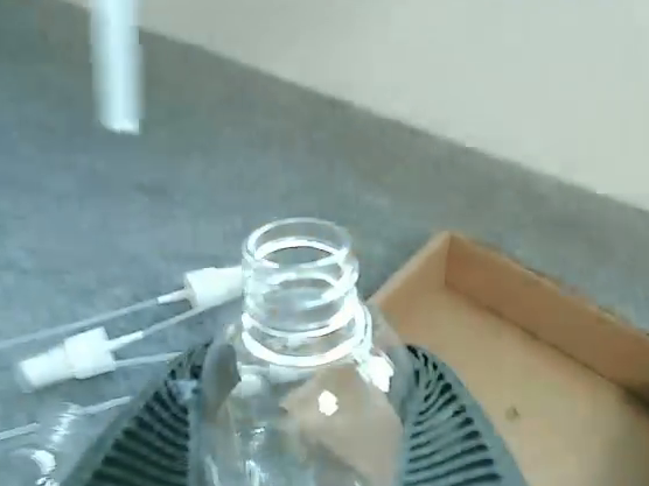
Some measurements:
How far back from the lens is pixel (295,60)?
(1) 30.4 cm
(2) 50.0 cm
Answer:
2
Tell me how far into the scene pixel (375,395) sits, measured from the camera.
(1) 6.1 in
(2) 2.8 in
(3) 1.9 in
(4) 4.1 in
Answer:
4
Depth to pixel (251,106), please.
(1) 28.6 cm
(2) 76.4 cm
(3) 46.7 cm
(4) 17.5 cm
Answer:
3
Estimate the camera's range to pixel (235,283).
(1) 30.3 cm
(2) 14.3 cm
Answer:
1
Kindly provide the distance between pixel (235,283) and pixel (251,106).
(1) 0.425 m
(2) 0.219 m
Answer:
2
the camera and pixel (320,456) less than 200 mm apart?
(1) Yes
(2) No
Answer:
1
